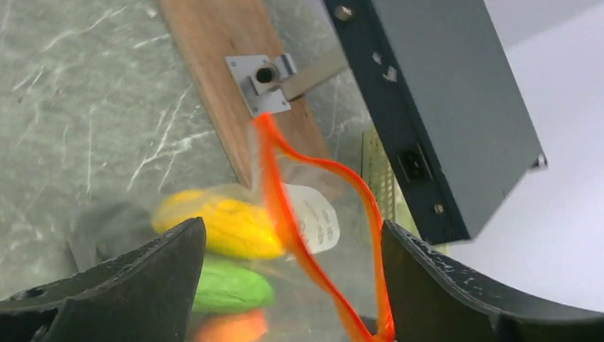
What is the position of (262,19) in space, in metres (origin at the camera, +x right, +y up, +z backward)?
(-0.069, 0.266, -0.667)

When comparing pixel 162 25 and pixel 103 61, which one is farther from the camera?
pixel 162 25

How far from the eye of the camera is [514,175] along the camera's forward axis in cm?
38.1

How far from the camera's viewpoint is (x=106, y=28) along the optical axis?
0.445 meters

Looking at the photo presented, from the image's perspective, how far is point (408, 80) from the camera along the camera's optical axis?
0.928 feet

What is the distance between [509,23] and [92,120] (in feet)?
3.036

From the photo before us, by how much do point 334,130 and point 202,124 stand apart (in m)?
0.313

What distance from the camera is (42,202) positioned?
0.337m

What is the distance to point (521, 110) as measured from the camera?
0.457m

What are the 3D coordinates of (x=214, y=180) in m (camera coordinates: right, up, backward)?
(-0.114, -0.012, -0.488)

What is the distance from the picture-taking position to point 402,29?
0.299 m

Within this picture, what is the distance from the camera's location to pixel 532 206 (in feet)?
2.712

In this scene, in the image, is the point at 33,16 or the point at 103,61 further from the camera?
the point at 103,61

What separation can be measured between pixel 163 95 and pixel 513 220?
784 millimetres

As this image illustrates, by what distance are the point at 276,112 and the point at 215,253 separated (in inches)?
13.20

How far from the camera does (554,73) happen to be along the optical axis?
0.877 meters

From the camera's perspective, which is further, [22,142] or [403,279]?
[22,142]

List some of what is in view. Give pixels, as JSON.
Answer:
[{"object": "zipper", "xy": [284, 203]}]
